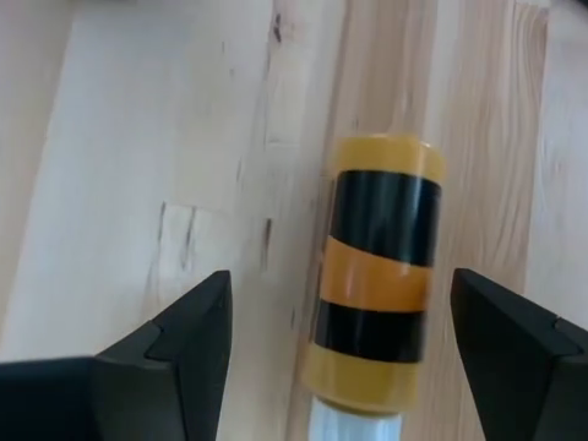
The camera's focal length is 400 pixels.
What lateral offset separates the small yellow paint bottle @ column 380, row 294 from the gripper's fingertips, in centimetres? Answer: 1.0 cm to the right
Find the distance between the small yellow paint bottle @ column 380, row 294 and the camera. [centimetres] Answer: 10.4 cm
